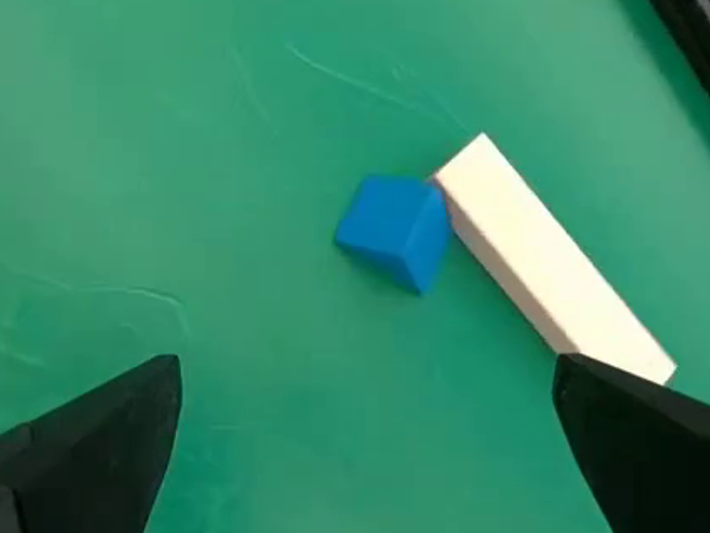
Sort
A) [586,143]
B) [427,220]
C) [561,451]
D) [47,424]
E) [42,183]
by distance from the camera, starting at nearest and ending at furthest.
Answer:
[47,424] → [42,183] → [427,220] → [561,451] → [586,143]

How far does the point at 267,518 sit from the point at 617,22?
0.845 feet

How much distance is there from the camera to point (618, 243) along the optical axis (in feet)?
0.78

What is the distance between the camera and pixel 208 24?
0.627 feet

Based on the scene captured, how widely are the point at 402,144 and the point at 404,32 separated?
4.7 cm

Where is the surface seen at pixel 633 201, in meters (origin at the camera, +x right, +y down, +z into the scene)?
(0.120, -0.028, 0.245)

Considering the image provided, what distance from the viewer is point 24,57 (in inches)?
6.59

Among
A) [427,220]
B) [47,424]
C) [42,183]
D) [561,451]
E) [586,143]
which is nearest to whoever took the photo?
[47,424]

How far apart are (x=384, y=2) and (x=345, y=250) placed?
102 millimetres

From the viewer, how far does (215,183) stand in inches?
7.19

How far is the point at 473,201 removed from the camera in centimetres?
19.9

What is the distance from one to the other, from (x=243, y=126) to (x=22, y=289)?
3.53 inches

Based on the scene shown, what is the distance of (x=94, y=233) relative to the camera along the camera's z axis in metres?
0.17

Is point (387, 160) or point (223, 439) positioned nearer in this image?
point (223, 439)

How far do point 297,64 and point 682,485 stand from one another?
17.5 cm

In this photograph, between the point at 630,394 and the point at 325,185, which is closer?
the point at 630,394

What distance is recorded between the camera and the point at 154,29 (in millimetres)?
184

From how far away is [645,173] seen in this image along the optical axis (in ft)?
0.82

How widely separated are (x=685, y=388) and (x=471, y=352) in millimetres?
103

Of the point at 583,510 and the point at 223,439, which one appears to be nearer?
the point at 223,439

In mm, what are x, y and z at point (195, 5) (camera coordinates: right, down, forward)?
(-57, -93, 190)

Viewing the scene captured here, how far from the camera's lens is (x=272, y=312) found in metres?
0.18

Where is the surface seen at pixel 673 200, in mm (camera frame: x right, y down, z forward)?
(141, -29, 253)
